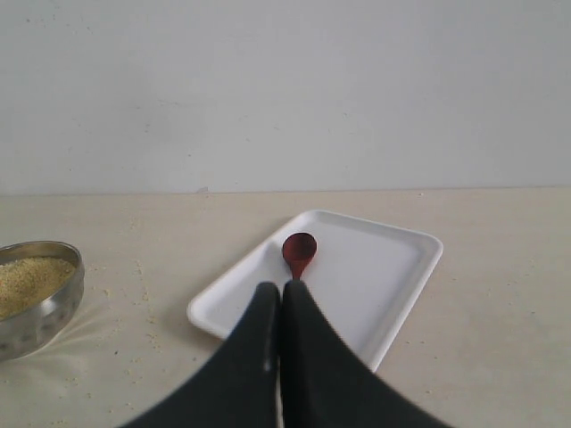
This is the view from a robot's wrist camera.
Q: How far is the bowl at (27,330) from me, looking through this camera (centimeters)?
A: 38.4 cm
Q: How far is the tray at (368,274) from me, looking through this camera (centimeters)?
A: 49.5 cm
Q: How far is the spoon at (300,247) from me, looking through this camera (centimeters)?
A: 52.6 cm
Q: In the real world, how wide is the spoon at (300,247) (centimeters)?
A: 4.1 cm
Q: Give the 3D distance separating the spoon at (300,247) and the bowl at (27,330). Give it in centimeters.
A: 28.6 cm
